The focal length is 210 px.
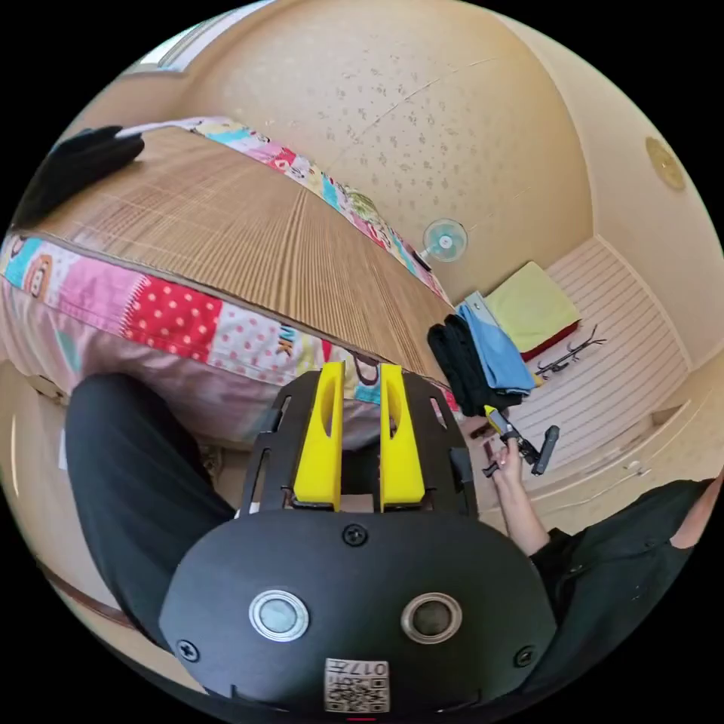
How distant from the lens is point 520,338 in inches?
77.36

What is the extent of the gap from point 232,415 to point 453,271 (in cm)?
245.4

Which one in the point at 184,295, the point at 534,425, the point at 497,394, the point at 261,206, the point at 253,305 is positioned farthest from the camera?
the point at 534,425

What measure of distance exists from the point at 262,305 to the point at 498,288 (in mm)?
2829

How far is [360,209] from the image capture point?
1169mm

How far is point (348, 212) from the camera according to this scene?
106.0 centimetres

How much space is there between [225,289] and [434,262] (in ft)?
7.217

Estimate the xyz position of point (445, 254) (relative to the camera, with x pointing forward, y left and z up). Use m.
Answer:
(1.589, -0.673, 0.977)

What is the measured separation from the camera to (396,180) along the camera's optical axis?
1.299 metres

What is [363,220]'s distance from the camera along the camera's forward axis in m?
1.152

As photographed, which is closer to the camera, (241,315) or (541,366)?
(241,315)

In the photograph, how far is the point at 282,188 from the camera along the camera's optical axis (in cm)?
55.2

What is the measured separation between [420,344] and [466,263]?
2.016 meters

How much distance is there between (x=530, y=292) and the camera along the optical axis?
1.941m

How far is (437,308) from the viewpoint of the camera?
113.8 centimetres

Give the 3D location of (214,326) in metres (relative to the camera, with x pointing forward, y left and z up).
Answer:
(0.208, 0.178, 0.050)

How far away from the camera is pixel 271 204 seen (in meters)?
0.440

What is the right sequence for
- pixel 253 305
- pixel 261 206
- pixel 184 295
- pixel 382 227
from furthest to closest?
pixel 382 227
pixel 261 206
pixel 253 305
pixel 184 295

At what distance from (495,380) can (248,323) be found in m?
0.599

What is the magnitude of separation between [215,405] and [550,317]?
9.023ft

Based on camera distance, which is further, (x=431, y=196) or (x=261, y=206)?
(x=431, y=196)

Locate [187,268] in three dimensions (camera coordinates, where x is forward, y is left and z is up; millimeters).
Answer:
(195, 230, 129)

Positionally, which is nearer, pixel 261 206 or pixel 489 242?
pixel 261 206
